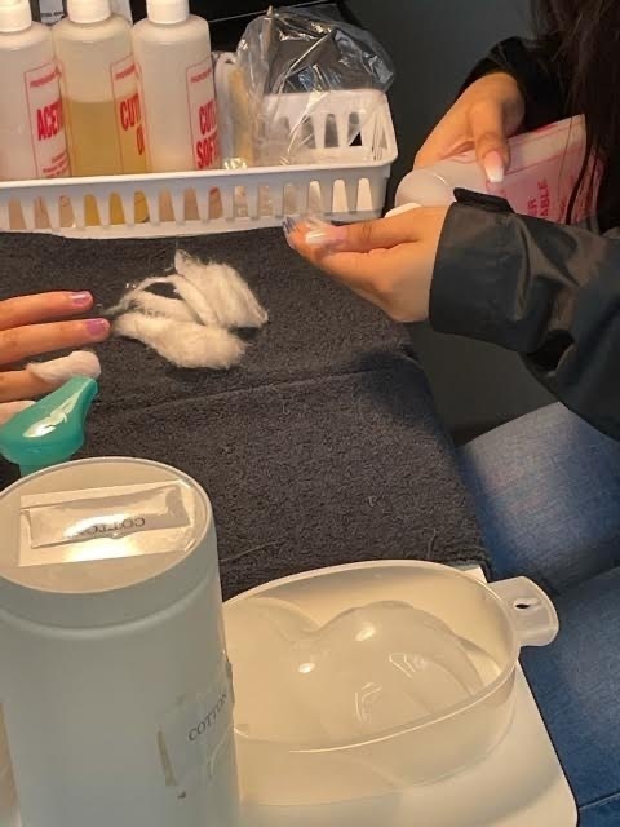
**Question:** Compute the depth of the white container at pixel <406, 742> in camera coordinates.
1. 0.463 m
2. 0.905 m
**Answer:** 2. 0.905 m

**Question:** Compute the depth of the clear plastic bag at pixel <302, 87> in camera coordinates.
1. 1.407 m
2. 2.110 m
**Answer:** 1. 1.407 m

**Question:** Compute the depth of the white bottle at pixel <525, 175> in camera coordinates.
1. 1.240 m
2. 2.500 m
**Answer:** 1. 1.240 m

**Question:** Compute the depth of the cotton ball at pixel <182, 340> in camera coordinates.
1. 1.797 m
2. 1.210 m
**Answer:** 2. 1.210 m

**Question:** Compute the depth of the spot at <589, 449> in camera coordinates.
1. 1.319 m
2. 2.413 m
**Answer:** 1. 1.319 m

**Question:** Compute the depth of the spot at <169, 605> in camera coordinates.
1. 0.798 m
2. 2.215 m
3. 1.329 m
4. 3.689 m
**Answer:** 1. 0.798 m

